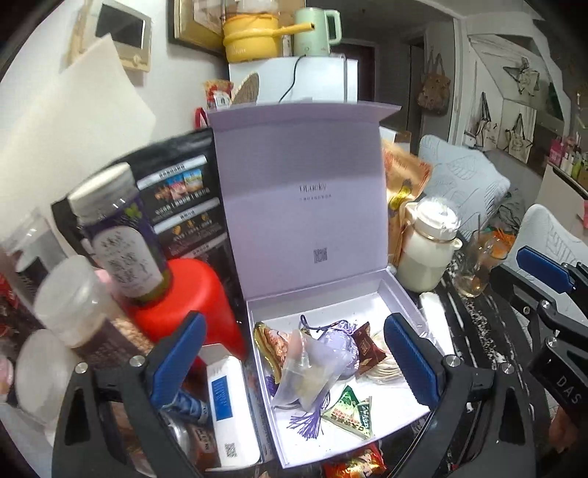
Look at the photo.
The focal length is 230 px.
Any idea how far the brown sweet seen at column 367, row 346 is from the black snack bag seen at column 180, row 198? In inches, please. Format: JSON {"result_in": 11.4}
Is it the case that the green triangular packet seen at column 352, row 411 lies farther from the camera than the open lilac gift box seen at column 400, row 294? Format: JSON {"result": false}
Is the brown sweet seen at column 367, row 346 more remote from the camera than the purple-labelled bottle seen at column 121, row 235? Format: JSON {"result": true}
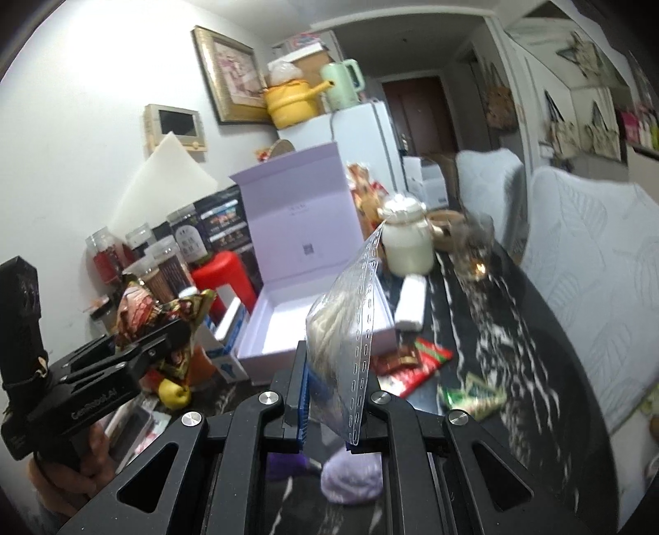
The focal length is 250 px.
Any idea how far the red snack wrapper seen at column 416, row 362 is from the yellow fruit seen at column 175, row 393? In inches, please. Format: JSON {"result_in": 13.9}
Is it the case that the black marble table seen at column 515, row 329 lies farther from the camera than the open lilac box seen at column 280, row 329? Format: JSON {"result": false}
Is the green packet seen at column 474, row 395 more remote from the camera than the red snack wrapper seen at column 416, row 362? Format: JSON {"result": false}
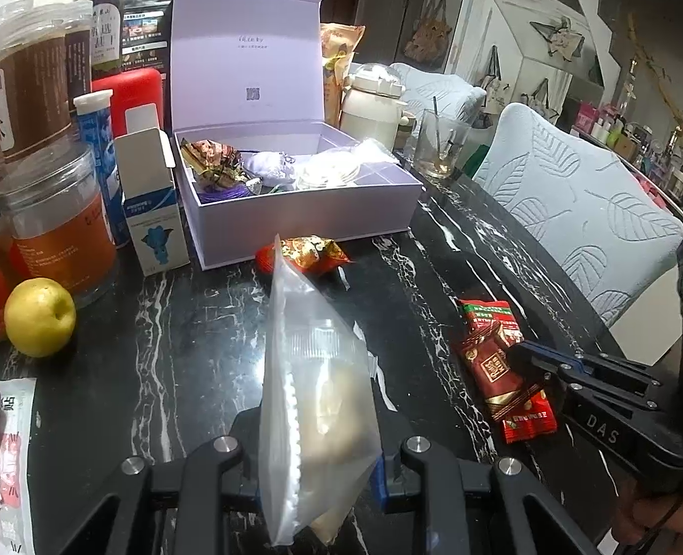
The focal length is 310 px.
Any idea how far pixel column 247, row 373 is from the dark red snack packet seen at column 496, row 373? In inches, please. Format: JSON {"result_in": 6.6}
